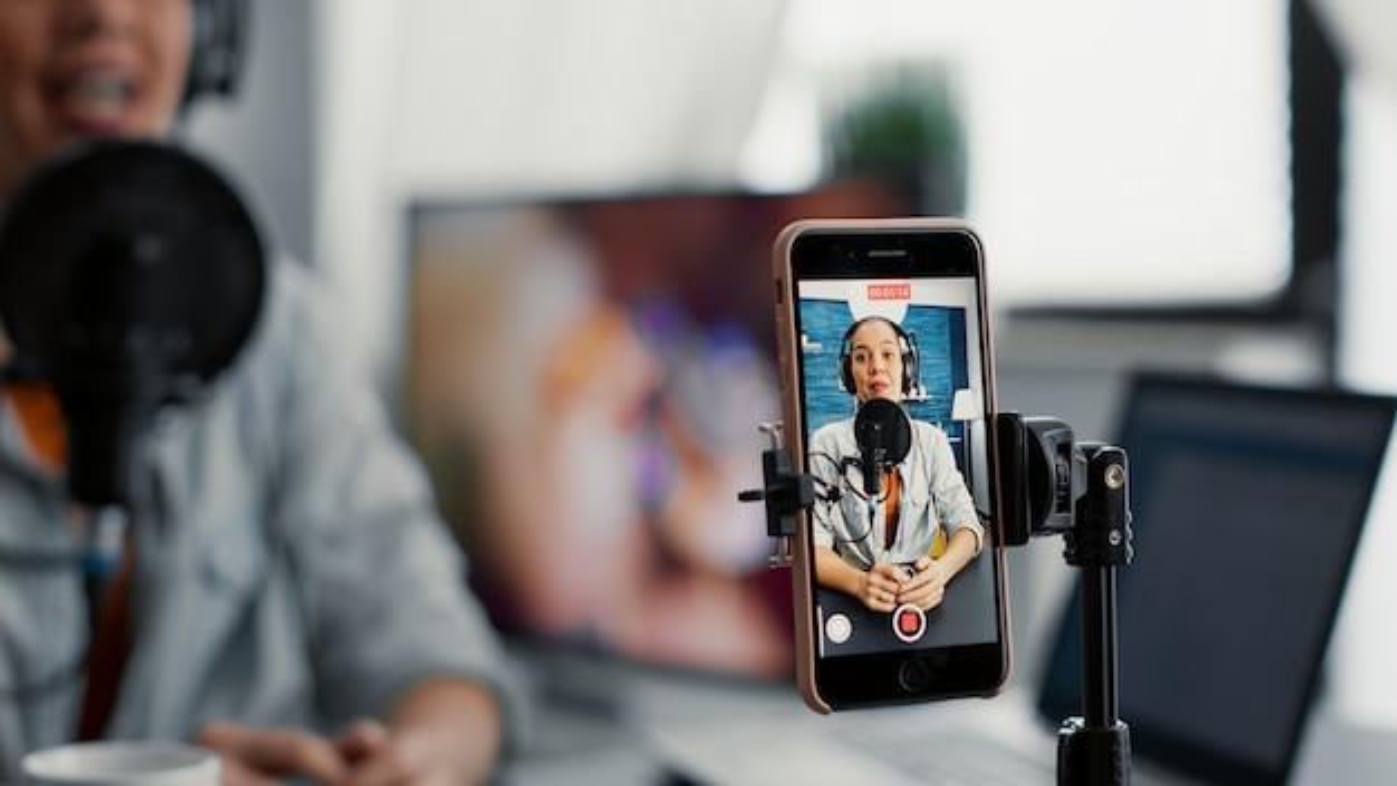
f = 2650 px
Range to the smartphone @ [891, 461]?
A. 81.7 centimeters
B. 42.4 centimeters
A.
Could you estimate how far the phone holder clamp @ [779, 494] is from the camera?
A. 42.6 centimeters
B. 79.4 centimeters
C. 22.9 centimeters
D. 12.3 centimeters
B.
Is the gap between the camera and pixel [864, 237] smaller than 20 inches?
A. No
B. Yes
A.
